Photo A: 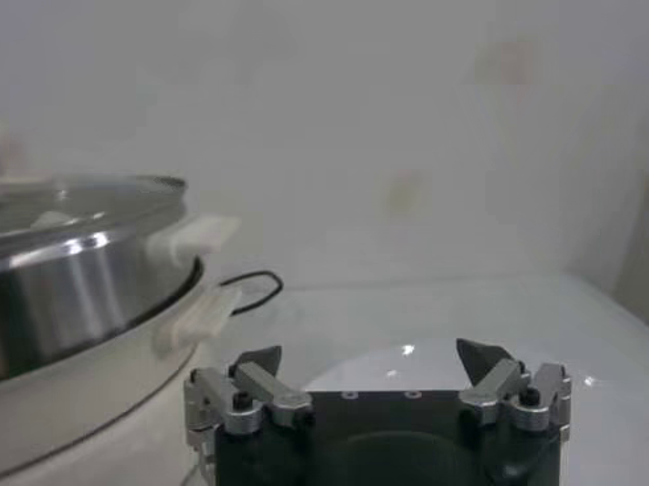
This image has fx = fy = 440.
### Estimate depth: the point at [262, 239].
679 mm

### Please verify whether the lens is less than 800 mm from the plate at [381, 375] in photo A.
yes

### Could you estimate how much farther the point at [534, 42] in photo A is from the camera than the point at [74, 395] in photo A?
325 mm

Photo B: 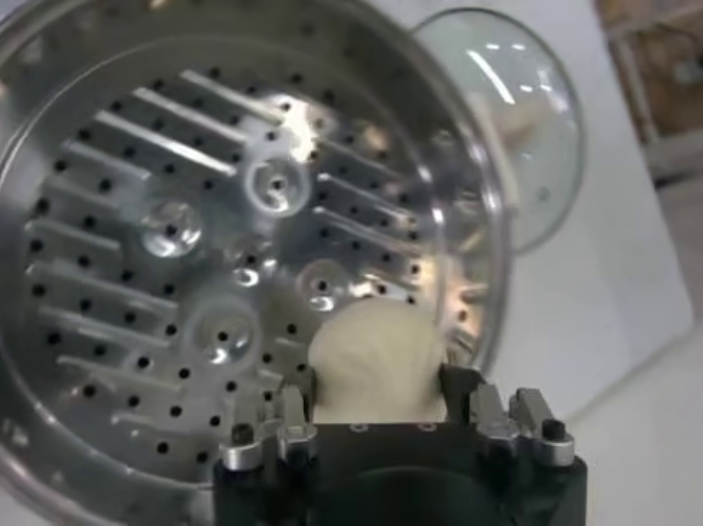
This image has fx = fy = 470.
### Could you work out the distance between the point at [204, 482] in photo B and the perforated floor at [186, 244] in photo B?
148 mm

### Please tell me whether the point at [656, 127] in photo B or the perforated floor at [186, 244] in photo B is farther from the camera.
the point at [656, 127] in photo B

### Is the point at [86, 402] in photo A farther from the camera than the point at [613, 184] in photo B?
no

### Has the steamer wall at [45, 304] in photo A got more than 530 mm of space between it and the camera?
no

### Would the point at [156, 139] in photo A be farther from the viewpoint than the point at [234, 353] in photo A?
yes

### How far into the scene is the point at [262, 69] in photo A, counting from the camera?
609 mm

